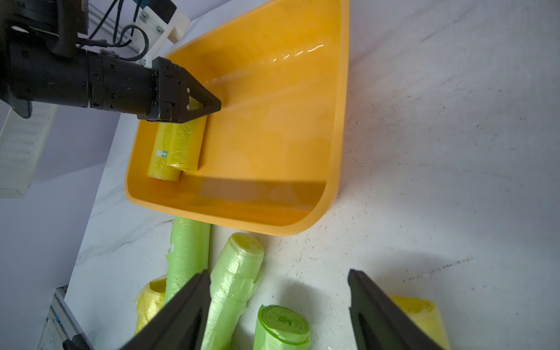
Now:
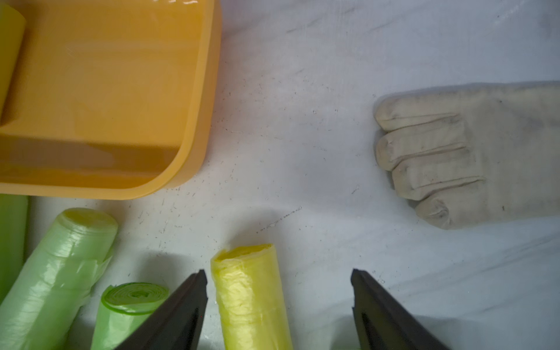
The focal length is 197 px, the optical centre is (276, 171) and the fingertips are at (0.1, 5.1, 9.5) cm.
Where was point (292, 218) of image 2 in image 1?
[458, 270]
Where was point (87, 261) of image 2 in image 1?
[246, 279]
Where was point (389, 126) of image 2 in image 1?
out of view
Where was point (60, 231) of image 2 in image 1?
[231, 252]
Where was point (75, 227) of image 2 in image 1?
[239, 250]
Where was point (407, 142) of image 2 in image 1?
out of view
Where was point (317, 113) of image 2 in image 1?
[485, 128]
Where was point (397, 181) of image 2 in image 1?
out of view
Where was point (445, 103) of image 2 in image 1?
out of view
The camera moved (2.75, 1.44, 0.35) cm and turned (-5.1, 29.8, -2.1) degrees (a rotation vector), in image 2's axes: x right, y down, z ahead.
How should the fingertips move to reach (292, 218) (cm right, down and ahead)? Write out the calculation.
Match in image 1: (458, 270)
Lens distortion: small
With the camera's turn undone = (458, 270) rotated by (5.1, -29.8, 2.1) degrees = (316, 231)
Parallax in x = 316 - 292 = 24 px
Pixels from centre = 316 - 276 = 40 px
Depth = (focal length * move right - pixels from centre * move ahead) / parallax = (197 * 2.75 - 40 * 0.35) / 24 = (541.75 - 14) / 24 = 527.75 / 24 = 22.0 cm
Right of the camera: about 1.8 cm
Down from the camera: about 4.9 cm
Offset = (right, down, depth) - fingertips = (1.8, 4.9, 22.0) - (0.1, 5.1, 9.5) = (1.7, -0.2, 12.5) cm
Between the fingers? no
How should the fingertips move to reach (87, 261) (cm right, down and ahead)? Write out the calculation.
Match in image 1: (246, 279)
Lens distortion: small
With the camera's turn undone = (246, 279) rotated by (5.1, -29.8, 2.1) degrees = (120, 278)
Parallax in x = 120 - 87 = 33 px
Pixels from centre = 120 - 276 = -156 px
Depth = (focal length * move right - pixels from centre * move ahead) / parallax = (197 * 2.75 - (-156) * 0.35) / 33 = (541.75 - (-54.6)) / 33 = 596.35 / 33 = 18.1 cm
Right of the camera: about -17.5 cm
Down from the camera: about 7.8 cm
Offset = (right, down, depth) - fingertips = (-17.5, 7.8, 18.1) - (0.1, 5.1, 9.5) = (-17.6, 2.7, 8.6) cm
Between the fingers? no
